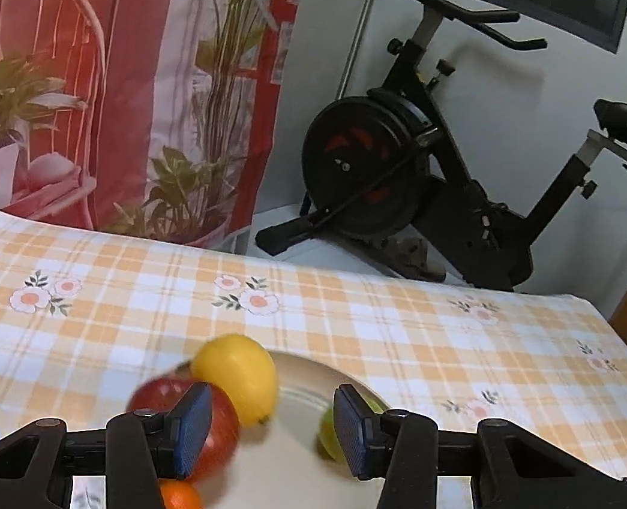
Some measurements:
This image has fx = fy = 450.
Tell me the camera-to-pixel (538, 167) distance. 1317 millimeters from the camera.
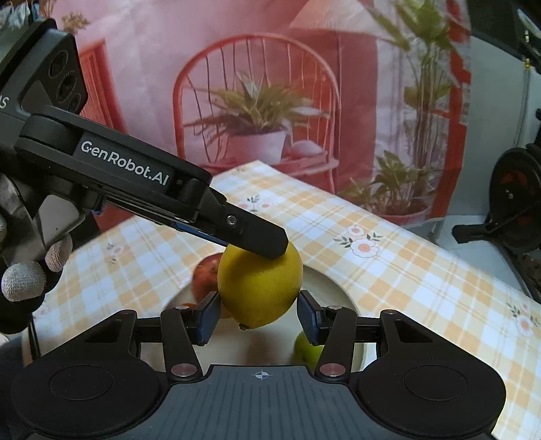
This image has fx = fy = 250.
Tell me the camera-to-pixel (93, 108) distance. 467 millimeters from the camera.
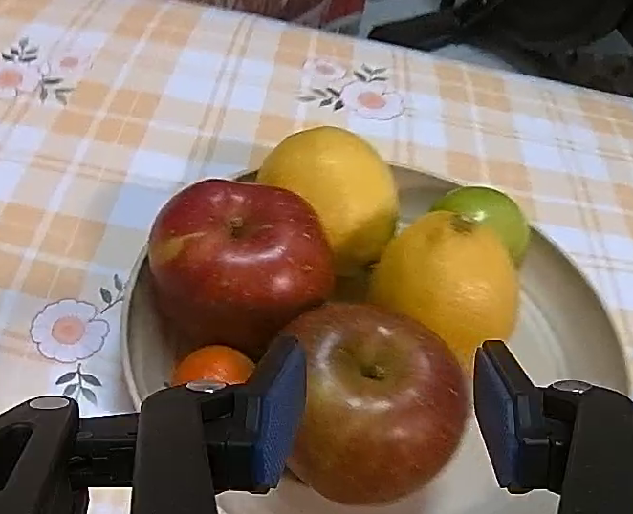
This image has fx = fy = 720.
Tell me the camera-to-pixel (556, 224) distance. 367 millimeters from the camera.
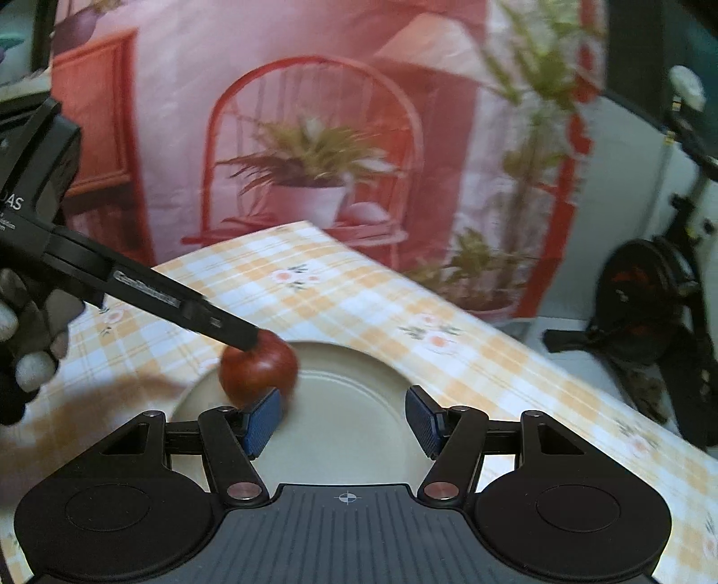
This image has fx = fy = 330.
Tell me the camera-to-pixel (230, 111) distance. 479 millimeters from the camera.
